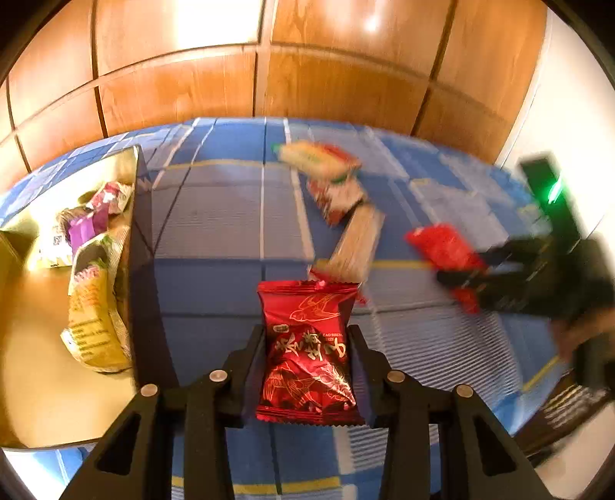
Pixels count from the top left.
Query: Quick check: how far is the spot at (192, 323) from the spot at (278, 146), in meters?
Result: 0.243
Query: Tell me the distance from the camera to the spot at (278, 146). I need it in meters.
Result: 0.279
Query: Compute the depth of the spot at (265, 227) in camera coordinates. I need it in meters.
Result: 0.206
